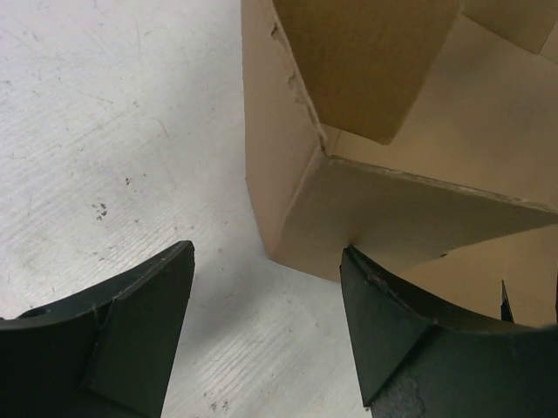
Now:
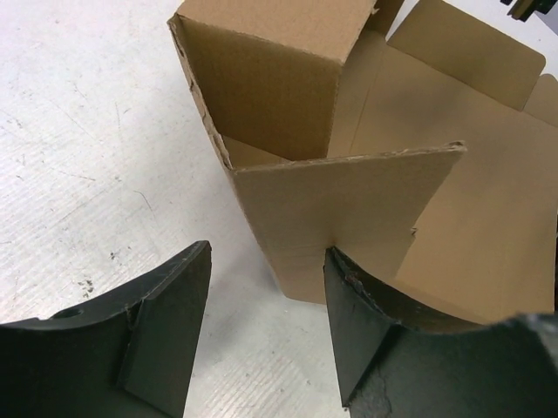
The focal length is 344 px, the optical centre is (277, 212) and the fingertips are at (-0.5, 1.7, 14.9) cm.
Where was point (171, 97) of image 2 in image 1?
[195, 23]
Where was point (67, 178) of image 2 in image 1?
[84, 98]
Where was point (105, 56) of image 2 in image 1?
out of view
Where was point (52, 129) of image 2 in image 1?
[70, 45]
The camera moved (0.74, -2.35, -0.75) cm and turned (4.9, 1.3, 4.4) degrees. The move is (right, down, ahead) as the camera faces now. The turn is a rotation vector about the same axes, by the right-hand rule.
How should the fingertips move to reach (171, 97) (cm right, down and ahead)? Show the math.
Match in image 1: (195, 23)
Lens distortion: small
With the camera's turn undone = (195, 23) rotated by (-4.9, -1.3, -4.4) degrees = (178, 65)
Disparity in y = 65 − 97 = -32 px
Pixels from centre = 65 − 212 = -147 px
Depth = (focal length × move down − pixels from centre × move ahead) ÷ disparity = (344 × (-2.35) − (-147) × (-0.75)) ÷ (-32) = (-808.4 − 110.25) ÷ (-32) = -918.65 ÷ (-32) = 28.7 cm
Right of the camera = (x − centre x) × depth ÷ focal length = (171 − 277) × 28.7 ÷ 344 = -8.8 cm
Down from the camera = (y − centre y) × depth ÷ focal length = (97 − 212) × 28.7 ÷ 344 = -9.6 cm
From the fingertips = (right, down, depth) − fingertips = (-8.8, -9.6, 28.7) − (-0.5, 1.7, 14.9) = (-8.3, -11.3, 13.8) cm
Would closing now pinch that exact spot? no
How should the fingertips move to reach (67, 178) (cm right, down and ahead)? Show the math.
Match in image 1: (84, 98)
Lens distortion: small
With the camera's turn undone = (84, 98) rotated by (-4.9, -1.3, -4.4) degrees = (71, 144)
Disparity in y = 144 − 178 = -34 px
Pixels from centre = 144 − 212 = -68 px
Depth = (focal length × move down − pixels from centre × move ahead) ÷ disparity = (344 × (-2.35) − (-68) × (-0.75)) ÷ (-34) = (-808.4 − 51) ÷ (-34) = -859.4 ÷ (-34) = 25.3 cm
Right of the camera ≈ -15.6 cm
Down from the camera ≈ -2.6 cm
From the fingertips = (right, down, depth) − fingertips = (-15.6, -2.6, 25.3) − (-0.5, 1.7, 14.9) = (-15.1, -4.3, 10.4) cm
Would closing now pinch that exact spot? no
